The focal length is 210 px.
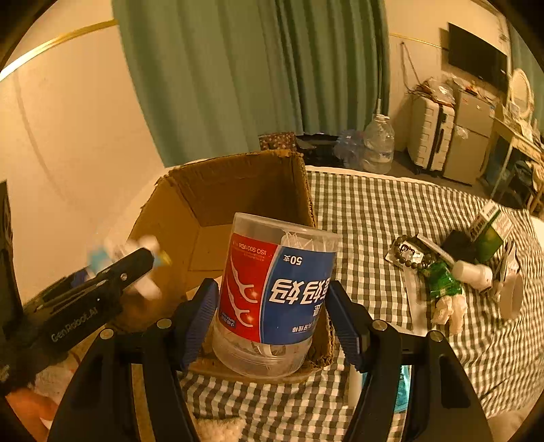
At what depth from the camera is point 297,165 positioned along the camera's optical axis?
264 millimetres

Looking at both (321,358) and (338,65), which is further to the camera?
(338,65)

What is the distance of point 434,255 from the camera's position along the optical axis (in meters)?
0.282

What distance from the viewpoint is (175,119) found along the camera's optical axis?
0.636 metres

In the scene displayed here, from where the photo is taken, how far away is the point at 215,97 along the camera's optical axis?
2.564 feet

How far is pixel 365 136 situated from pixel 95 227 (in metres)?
1.582

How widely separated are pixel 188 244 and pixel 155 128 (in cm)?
55.0

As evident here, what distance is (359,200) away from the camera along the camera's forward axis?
0.387 m

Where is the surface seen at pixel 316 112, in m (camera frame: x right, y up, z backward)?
(0.420, 1.081, -1.722)

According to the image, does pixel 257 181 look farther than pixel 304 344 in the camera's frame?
Yes

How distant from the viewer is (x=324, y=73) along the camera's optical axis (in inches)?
55.87

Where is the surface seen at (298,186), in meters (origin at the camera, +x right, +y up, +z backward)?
(0.035, 0.055, -0.272)

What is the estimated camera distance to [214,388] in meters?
0.212

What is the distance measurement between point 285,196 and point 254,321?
0.267 metres

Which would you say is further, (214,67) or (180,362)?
(214,67)

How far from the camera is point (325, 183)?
0.424m

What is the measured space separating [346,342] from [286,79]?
194.6 centimetres
